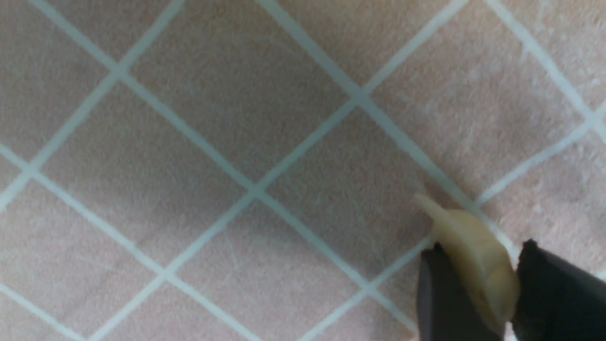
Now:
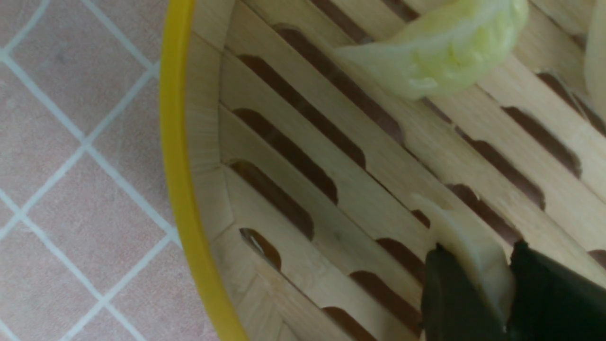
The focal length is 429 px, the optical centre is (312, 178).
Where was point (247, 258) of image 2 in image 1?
out of view
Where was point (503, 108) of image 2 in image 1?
out of view
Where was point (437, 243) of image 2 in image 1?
on the gripper
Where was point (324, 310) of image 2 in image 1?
out of view
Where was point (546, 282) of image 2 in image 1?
on the gripper
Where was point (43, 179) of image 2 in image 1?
out of view
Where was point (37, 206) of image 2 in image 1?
out of view
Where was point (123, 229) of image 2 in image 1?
out of view
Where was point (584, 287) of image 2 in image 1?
on the gripper
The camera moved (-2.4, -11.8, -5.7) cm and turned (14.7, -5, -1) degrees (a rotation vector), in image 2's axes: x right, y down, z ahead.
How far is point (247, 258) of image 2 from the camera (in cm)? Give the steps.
Same point in image 1: out of view, so can't triangulate
Depth by eye ≈ 14.3 cm
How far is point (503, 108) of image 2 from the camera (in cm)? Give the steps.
Same point in image 1: out of view, so can't triangulate
Depth by eye ≈ 13.2 cm
